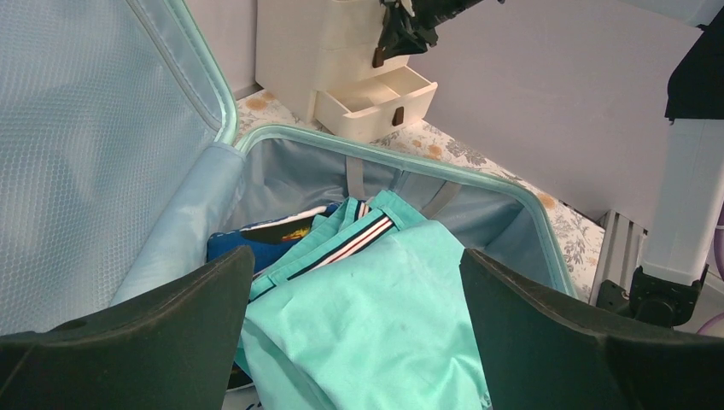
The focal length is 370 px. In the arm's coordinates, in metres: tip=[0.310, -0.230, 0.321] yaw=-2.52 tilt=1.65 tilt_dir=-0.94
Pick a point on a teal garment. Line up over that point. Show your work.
Teal garment: at (358, 337)
Spot straight below the gripper: (312, 384)
Offset right in the picture ≈ 0.032 m
Offset up in the picture ≈ 0.038 m
Picture right, in the arm's axes = (cos(yaw), sin(yaw)) = (cos(-2.52), sin(-2.52)) = (-0.813, -0.582)
Picture up, in the arm's axes = (-sin(yaw), cos(yaw)) = (0.582, -0.813)
Move = offset right × picture right + offset up × picture up = 0.032 × (-0.813, -0.582) + 0.038 × (0.582, -0.813) = (-0.004, -0.050) m
Goal = tip + move = (0.310, -0.230) + (-0.004, -0.050) = (0.306, -0.280) m
Length of the move = √((-0.004)² + (-0.050)²) = 0.050 m
Already lined up (within 0.02 m)? 0.050 ≥ 0.02, so no
